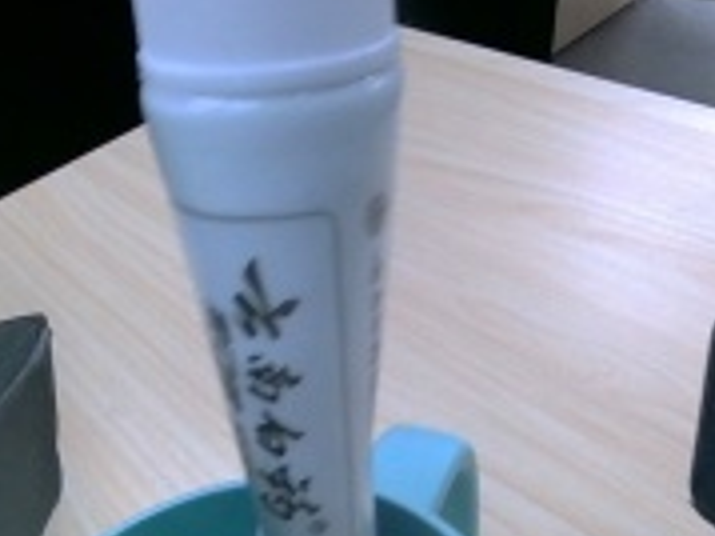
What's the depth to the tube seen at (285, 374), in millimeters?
about 92 mm
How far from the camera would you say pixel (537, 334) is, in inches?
about 12.3 in
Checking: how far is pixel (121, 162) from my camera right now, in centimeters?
about 46.7 cm
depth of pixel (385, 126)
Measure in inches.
about 3.4 in
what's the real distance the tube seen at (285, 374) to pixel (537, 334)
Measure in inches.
about 9.1 in
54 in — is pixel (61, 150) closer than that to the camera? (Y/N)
Y
